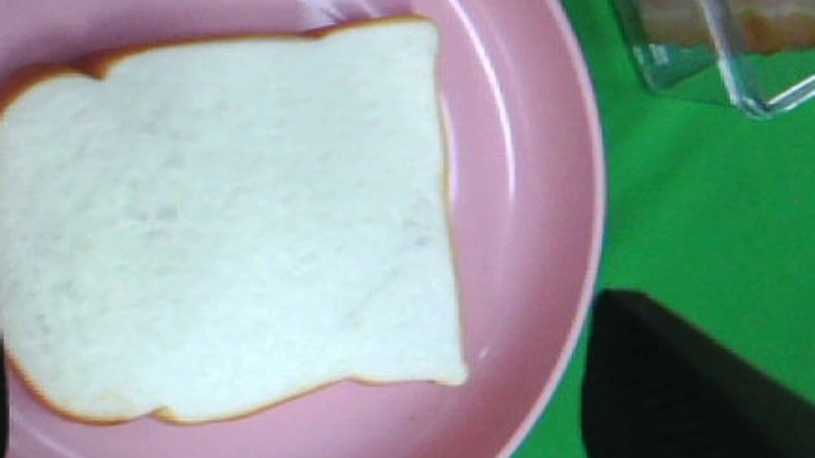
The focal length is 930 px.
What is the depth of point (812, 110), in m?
0.348
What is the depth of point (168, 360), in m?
0.237
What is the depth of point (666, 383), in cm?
9.9
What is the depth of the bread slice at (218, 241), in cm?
24.3
